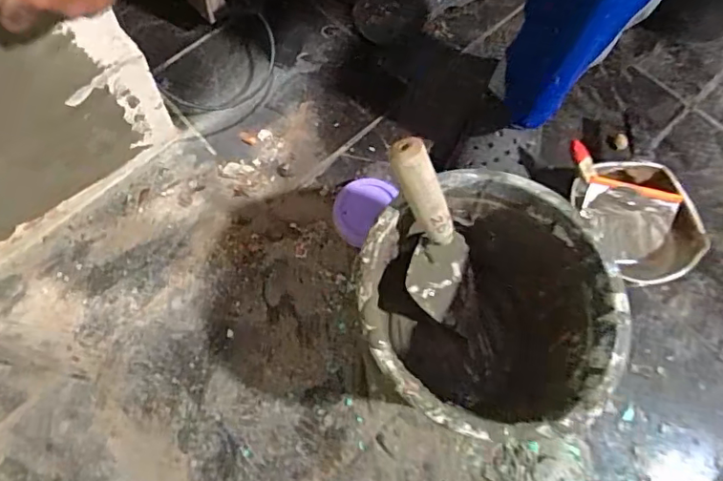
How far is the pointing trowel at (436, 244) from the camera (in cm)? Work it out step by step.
Edges: (418, 137), (441, 322)
Real span ≈ 20.0 cm
Span in the image = √((441 − 418)² + (322 − 137)²) = 186 px
Focal length ≈ 540 px
Distance = focal length × real span ÷ span in the image = 540 × 20.0 ÷ 186 = 58.1 cm
